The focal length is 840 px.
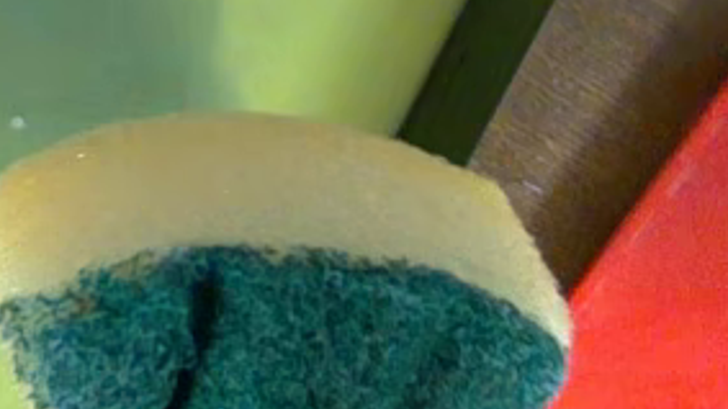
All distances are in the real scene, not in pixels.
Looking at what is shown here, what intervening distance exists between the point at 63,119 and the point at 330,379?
167mm

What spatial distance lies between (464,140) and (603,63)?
6.7 cm

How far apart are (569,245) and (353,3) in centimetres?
9.5

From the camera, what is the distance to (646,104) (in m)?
0.259

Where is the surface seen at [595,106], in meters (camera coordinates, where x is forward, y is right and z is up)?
(0.255, 0.064, 0.027)

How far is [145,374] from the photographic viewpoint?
0.065m

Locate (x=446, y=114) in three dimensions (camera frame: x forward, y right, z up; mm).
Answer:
(221, 20, 23)

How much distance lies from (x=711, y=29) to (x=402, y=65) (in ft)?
0.305

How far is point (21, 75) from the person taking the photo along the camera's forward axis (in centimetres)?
20.8

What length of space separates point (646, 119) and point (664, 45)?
21mm

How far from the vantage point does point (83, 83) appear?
21.2 centimetres

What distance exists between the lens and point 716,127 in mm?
262

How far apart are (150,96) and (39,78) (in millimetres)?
29

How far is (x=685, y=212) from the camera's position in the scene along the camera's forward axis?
0.867 ft

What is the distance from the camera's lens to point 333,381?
0.223ft

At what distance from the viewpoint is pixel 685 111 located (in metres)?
0.263

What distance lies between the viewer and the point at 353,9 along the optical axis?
9.03 inches

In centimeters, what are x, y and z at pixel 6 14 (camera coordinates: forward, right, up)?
(20.5, -9.1, 4.9)
